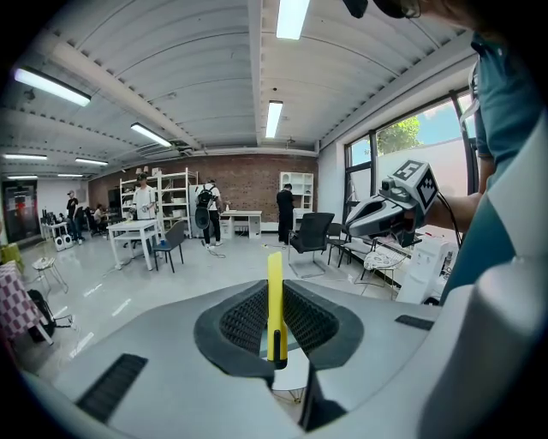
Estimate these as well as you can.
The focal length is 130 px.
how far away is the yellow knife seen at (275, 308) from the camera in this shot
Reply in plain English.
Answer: The camera is 0.09 meters from the yellow knife seen at (275, 308).
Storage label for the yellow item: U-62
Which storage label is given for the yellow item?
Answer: The storage label for the yellow item is U-62.
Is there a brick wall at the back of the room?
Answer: Yes, there is.
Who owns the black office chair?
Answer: The photo can't show that.
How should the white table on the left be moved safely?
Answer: Clear it first, then lift it from both ends.
